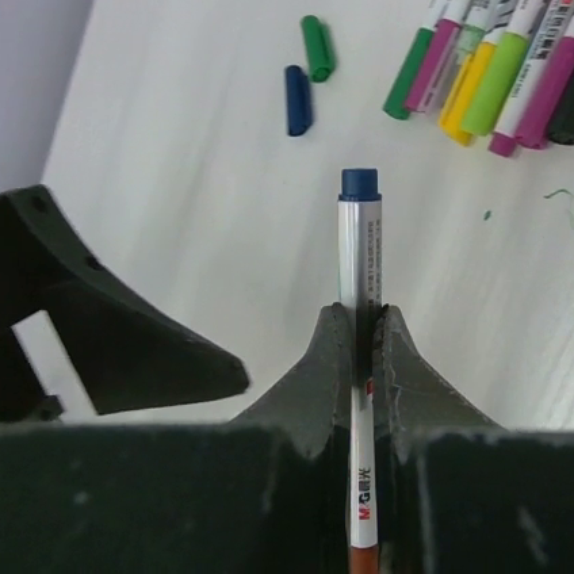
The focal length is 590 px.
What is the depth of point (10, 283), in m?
0.224
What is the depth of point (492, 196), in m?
0.235
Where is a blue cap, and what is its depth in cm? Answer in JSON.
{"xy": [360, 178], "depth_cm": 13.8}
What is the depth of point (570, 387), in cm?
20.0
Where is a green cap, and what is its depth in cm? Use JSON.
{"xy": [483, 110], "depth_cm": 23.1}
